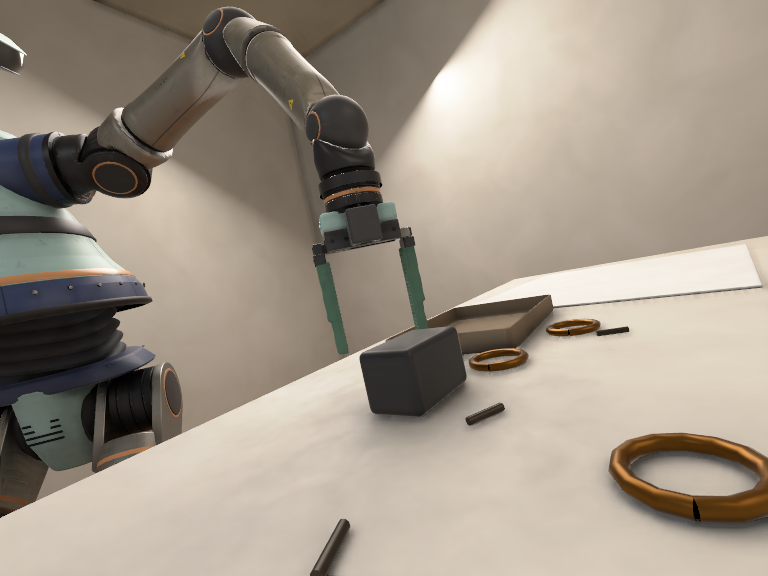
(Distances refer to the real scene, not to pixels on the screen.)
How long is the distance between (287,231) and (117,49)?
123.2 centimetres

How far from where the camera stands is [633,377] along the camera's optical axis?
263mm

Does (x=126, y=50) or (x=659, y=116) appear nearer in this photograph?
(x=659, y=116)

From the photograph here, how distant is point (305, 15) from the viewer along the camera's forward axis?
221.8 centimetres

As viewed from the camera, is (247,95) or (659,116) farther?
(247,95)

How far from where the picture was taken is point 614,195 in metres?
1.75

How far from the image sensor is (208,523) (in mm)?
196

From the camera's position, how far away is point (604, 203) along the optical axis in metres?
1.78

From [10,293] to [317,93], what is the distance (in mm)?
525

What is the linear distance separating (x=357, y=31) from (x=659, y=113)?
1724mm

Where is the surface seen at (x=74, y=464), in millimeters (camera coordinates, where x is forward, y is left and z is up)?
(722, 578, -330)

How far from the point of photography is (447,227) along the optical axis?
2.22 metres

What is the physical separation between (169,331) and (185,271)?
31.4cm

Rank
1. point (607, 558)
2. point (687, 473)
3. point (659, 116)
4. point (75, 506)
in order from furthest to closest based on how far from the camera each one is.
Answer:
1. point (659, 116)
2. point (75, 506)
3. point (687, 473)
4. point (607, 558)

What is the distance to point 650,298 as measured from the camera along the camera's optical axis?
1.662ft

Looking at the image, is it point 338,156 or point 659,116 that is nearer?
point 338,156

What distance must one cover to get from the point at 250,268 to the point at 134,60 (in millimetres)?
1173

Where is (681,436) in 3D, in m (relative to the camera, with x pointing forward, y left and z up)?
(0.169, -0.130, -0.065)

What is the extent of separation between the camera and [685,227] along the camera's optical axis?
5.354 feet

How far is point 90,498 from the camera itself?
0.26m

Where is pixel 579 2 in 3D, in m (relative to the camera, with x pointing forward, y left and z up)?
(1.722, -0.871, 1.271)

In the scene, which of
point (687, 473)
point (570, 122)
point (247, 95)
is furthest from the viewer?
point (247, 95)

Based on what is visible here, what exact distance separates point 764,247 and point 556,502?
0.92 m
